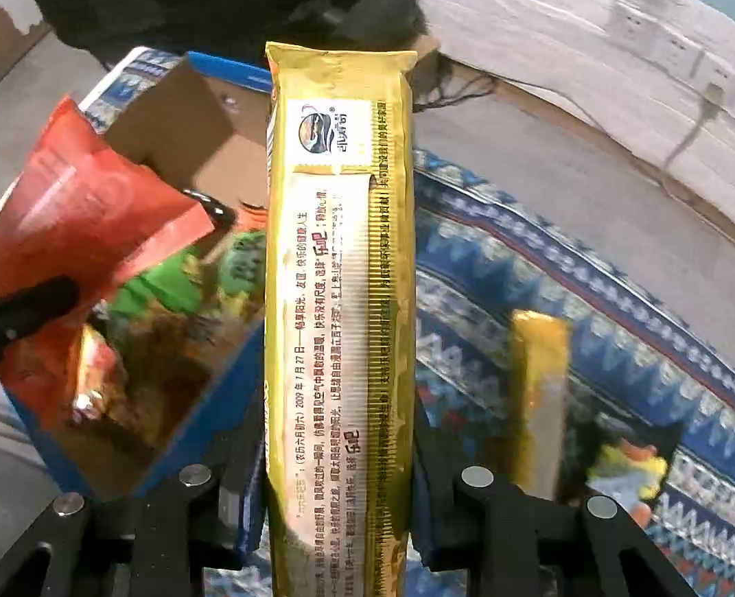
Which is at a greater distance from the camera, the surface at (553,212) or the surface at (178,527)?

The surface at (553,212).

what is distance of the surface at (589,141) to the camera
Round it.

Around 76 centimeters.

Estimate how far from the lens the surface at (375,427) is. Round it.

Around 8 centimeters.

How far is it from the surface at (297,543) over to the surface at (553,212)? Round it.

Around 78 centimeters.

